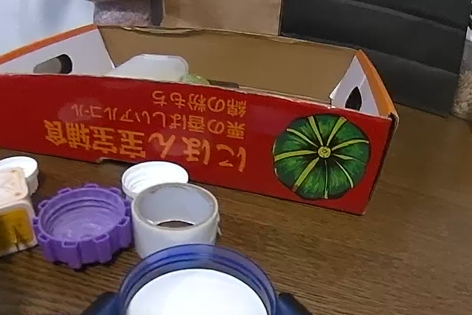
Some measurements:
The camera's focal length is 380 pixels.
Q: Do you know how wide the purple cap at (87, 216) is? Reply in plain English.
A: 4.9 centimeters
